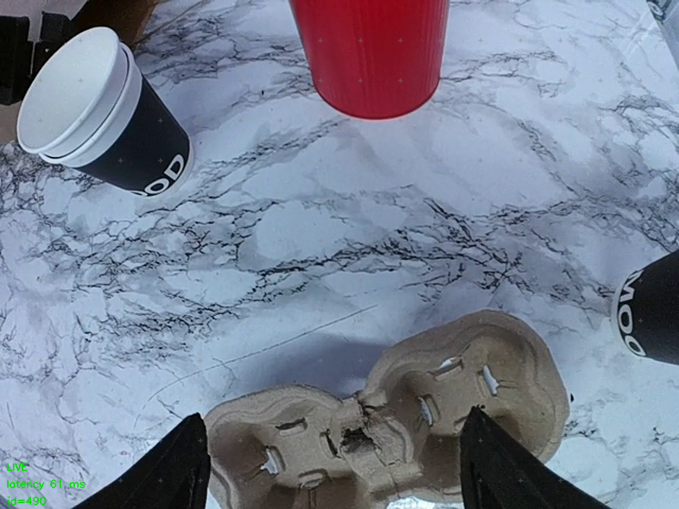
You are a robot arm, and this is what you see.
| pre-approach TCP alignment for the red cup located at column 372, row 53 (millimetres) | right by 24 and up by 108 |
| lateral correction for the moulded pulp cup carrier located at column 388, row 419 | right |
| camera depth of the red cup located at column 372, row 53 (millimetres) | 193 |
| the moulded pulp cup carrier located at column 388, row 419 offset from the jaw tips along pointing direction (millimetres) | 63 |
